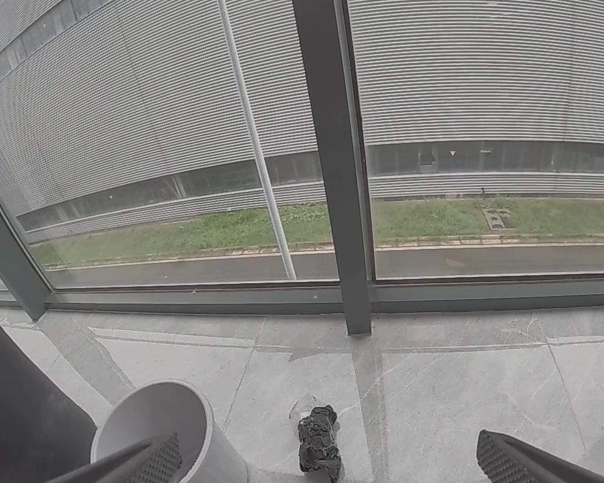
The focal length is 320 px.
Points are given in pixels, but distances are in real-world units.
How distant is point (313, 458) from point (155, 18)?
0.995 m

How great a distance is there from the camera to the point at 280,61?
645 millimetres

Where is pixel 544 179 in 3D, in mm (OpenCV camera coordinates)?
(581, -165, 643)

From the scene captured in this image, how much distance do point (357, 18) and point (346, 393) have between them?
0.792 metres

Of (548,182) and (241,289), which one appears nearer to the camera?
(548,182)

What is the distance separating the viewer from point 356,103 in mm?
602

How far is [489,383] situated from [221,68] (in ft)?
3.080

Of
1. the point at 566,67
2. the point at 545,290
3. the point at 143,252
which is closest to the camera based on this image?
the point at 566,67

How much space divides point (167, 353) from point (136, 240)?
38.5cm

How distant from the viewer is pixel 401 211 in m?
0.772

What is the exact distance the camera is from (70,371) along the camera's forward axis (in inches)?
35.11

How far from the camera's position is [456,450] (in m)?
0.503

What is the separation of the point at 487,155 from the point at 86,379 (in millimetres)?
1299

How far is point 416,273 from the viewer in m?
0.864

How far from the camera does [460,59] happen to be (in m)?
0.543

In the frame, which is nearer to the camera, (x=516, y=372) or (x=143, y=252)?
(x=516, y=372)

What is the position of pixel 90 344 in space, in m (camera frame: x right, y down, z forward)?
(-0.772, 0.350, 0.992)

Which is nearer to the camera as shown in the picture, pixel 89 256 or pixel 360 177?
pixel 360 177

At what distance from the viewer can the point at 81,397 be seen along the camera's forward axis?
0.791 metres

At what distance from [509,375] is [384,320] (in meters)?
0.365

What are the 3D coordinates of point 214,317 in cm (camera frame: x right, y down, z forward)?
(-28.9, 24.7, 100.9)

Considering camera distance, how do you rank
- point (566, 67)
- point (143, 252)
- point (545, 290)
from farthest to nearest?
point (143, 252) → point (545, 290) → point (566, 67)

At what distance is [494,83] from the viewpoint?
55.1 cm
